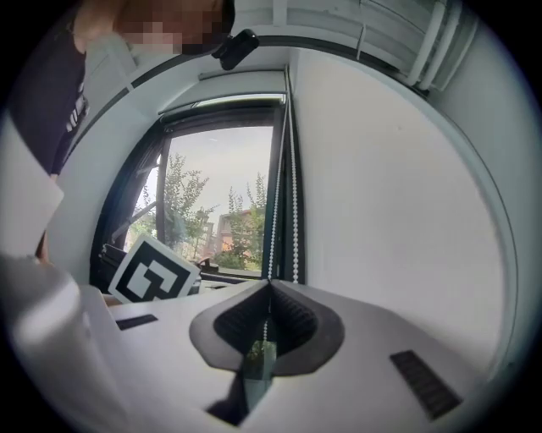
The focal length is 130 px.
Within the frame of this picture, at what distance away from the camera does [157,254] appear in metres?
0.084

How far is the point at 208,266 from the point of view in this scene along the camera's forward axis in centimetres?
58.6

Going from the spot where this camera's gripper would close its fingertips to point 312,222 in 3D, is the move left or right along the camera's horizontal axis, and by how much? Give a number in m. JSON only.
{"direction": "right", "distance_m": 0.071}

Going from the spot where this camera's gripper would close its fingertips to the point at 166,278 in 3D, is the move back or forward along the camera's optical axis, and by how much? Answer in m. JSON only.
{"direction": "back", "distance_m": 0.023}

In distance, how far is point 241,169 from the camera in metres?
0.572

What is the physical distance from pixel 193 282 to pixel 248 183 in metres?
0.521

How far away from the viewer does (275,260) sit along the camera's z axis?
26.9 cm

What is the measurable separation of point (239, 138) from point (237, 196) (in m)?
0.306

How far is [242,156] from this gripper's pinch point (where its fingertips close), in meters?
0.595

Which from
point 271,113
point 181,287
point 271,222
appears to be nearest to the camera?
point 181,287

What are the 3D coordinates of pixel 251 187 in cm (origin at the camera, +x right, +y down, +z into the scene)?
(-10.2, -13.3, 57.0)

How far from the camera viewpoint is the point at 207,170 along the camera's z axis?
57.9cm

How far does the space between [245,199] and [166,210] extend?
0.460 meters

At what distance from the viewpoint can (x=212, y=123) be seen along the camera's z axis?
0.548m

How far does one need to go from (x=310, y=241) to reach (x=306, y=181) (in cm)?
11.7

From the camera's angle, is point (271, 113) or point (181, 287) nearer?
point (181, 287)

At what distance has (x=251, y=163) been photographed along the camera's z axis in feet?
1.872

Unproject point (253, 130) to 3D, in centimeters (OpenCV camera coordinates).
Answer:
(-10.1, -43.7, 57.5)

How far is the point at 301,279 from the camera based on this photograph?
20.7cm

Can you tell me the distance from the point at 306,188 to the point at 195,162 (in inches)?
24.53

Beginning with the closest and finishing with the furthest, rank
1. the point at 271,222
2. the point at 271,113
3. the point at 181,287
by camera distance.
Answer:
the point at 181,287 < the point at 271,222 < the point at 271,113

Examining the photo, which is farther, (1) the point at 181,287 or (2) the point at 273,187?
(2) the point at 273,187

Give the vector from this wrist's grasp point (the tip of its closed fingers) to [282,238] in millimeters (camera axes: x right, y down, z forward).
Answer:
(27, -5, 170)

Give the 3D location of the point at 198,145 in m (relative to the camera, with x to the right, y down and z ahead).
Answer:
(-0.406, -0.389, 0.584)

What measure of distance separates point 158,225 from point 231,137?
0.623m

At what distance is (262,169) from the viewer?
0.567 meters

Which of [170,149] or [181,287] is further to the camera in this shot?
[170,149]
